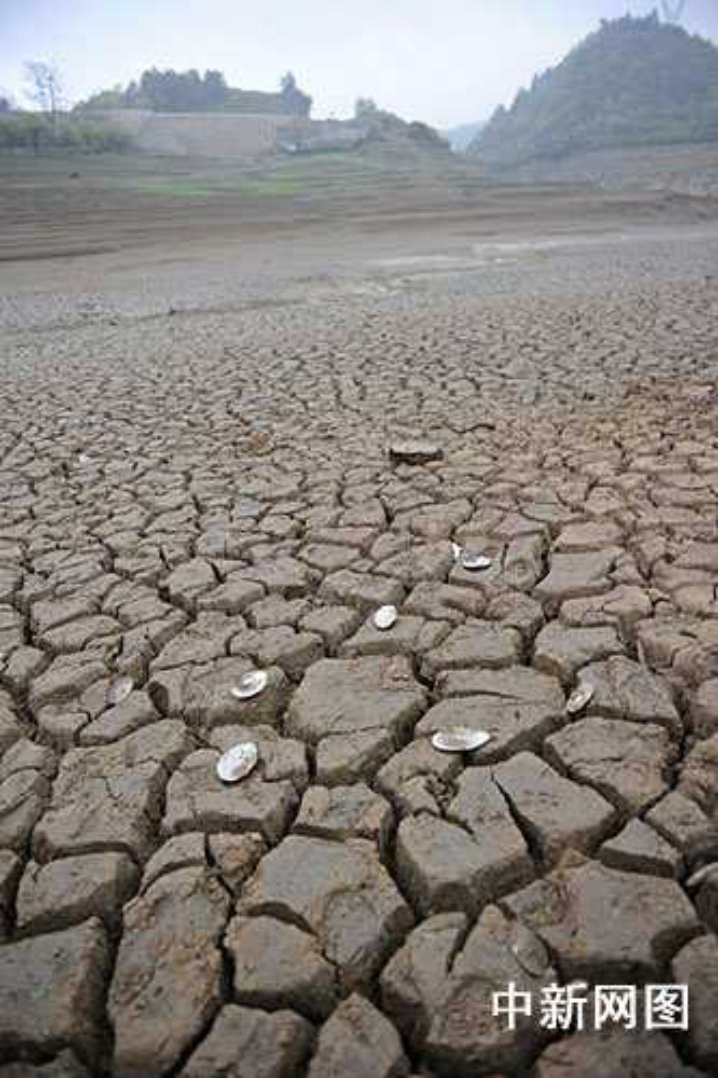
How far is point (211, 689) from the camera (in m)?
1.76
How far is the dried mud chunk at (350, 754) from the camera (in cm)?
152.4
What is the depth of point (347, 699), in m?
1.70
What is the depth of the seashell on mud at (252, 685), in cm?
177.1
